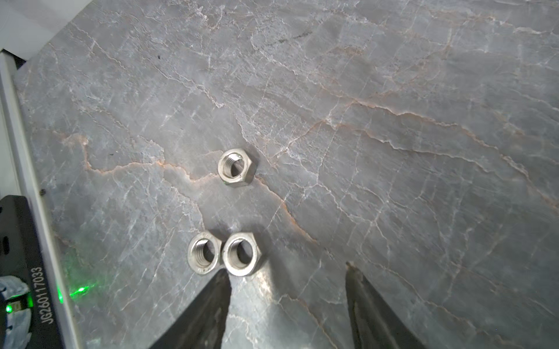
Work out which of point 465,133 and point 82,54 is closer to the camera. The closer one is point 465,133.
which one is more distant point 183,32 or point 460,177 point 183,32
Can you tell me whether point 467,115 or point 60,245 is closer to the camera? That's point 467,115.
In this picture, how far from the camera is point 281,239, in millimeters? It's roughly 129mm from the lens.
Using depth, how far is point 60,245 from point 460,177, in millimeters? That's roughly 305mm.
